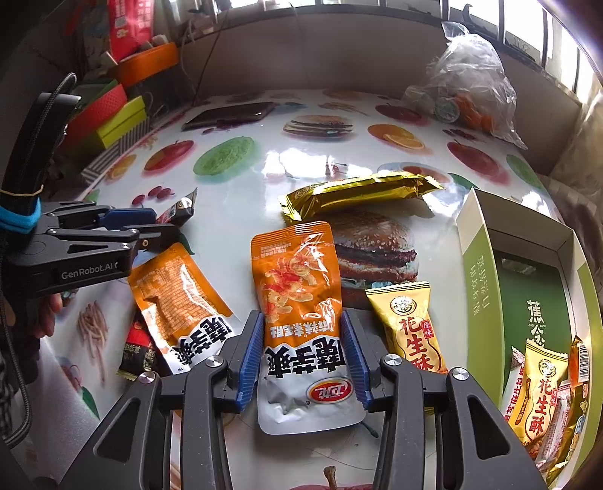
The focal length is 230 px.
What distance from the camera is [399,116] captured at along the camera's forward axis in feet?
0.992

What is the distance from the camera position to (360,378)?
76 mm

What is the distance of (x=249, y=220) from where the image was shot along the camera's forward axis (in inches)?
7.18

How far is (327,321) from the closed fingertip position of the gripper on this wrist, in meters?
0.020

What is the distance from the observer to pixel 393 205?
17.9 cm

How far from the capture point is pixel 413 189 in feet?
0.552

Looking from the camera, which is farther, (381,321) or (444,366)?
(381,321)

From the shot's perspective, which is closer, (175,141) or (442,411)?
(442,411)

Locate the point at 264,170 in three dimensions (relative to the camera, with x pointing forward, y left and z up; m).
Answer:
(0.223, 0.036, 0.087)

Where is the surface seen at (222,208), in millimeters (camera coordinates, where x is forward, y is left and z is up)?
(195, 69, 43)

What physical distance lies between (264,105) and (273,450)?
1.444 feet

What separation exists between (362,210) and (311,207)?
4.4 cm

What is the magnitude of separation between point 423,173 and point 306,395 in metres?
0.224

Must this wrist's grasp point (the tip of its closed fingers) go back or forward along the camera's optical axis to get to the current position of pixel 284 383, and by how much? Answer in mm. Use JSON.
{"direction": "back", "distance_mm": 30}

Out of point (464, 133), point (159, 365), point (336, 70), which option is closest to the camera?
point (159, 365)

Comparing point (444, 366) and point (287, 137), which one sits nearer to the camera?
point (444, 366)

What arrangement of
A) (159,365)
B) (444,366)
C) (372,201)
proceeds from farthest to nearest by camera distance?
(372,201)
(159,365)
(444,366)

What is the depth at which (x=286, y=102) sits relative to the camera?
36.4 centimetres

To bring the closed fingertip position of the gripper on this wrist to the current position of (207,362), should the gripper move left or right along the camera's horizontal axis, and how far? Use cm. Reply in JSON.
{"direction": "left", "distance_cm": 3.6}

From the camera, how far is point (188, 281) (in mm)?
144

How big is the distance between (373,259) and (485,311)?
0.082 m

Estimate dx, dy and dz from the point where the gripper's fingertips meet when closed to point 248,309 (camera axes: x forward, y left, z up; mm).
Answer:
(8, 33, 4)

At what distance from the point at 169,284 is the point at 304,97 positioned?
42.1 cm

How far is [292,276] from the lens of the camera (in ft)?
0.430

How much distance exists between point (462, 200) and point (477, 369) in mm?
158

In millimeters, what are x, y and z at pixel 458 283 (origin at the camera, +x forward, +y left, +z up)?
(132, -108, -18)

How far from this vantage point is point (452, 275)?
0.136 metres
